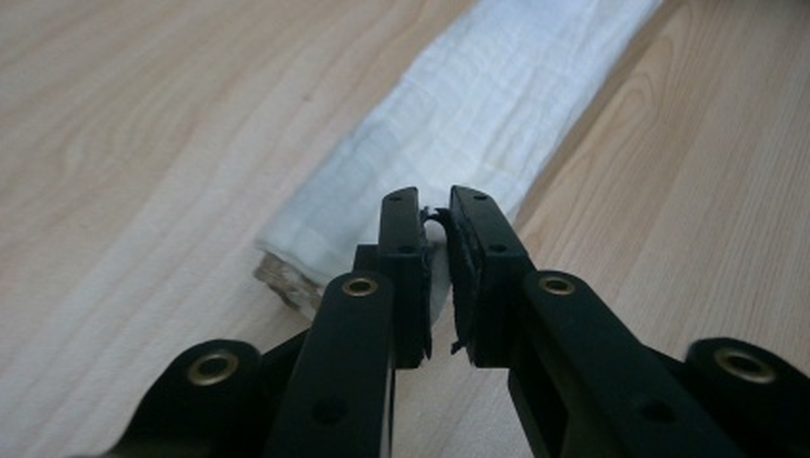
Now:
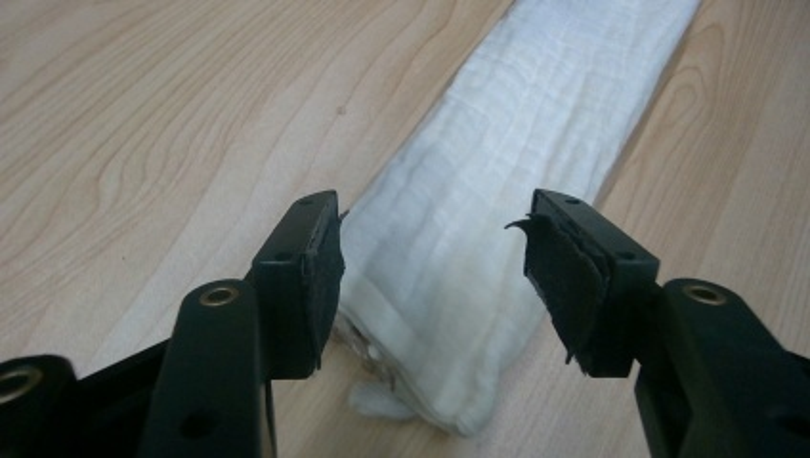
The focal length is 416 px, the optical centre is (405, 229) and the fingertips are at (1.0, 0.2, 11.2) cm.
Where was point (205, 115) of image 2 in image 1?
[174, 95]
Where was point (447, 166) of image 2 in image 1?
[393, 141]
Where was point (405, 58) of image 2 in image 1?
[373, 51]
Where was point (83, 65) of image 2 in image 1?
[53, 41]
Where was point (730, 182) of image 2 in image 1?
[671, 180]
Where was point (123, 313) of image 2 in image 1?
[80, 279]
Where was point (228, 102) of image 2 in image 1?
[197, 83]
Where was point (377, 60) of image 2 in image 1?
[345, 52]
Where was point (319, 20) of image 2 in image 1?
[292, 11]
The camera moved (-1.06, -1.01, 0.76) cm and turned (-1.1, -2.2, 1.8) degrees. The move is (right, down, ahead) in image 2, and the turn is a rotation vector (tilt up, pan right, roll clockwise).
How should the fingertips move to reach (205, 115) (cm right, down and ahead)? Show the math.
Match in image 1: (174, 95)
Lens distortion: small
Without the rotation = (174, 95) rotated by (1.1, 2.2, -1.8) degrees = (189, 96)
Disparity in y = 96 - 115 = -19 px
Pixels from centre = 96 - 229 = -133 px
Depth = (focal length * move down - pixels from centre * move ahead) / disparity = (416 * (-1.01) - (-133) * 0.76) / (-19) = (-420.16 - (-101.08)) / (-19) = -319.08 / (-19) = 16.8 cm
Right of the camera = (x - centre x) * depth / focal length = (205 - 405) * 16.8 / 416 = -8.1 cm
Down from the camera = (y - centre y) * depth / focal length = (115 - 229) * 16.8 / 416 = -4.6 cm
From the fingertips = (right, down, depth) - fingertips = (-8.1, -4.6, 16.8) - (1.0, 0.2, 11.2) = (-9.1, -4.8, 5.6) cm
Is that point where the fingertips would close? no
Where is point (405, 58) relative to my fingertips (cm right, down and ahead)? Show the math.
Match in image 1: (373, 51)
Lens distortion: small
Without the rotation = (373, 51) rotated by (1.1, 2.2, -1.8) degrees = (383, 43)
Disparity in x = 383 - 405 = -22 px
Pixels from centre = 383 - 405 = -22 px
Depth = (focal length * move right - pixels from centre * move ahead) / disparity = (416 * (-1.06) - (-22) * 0.76) / (-22) = (-440.96 - (-16.72)) / (-22) = -424.24 / (-22) = 19.3 cm
Right of the camera = (x - centre x) * depth / focal length = (405 - 405) * 19.3 / 416 = 0.0 cm
Down from the camera = (y - centre y) * depth / focal length = (58 - 229) * 19.3 / 416 = -7.9 cm
From the fingertips = (right, down, depth) - fingertips = (0.0, -7.9, 19.3) - (1.0, 0.2, 11.2) = (-1.0, -8.1, 8.1) cm
Is that point where the fingertips would close? no
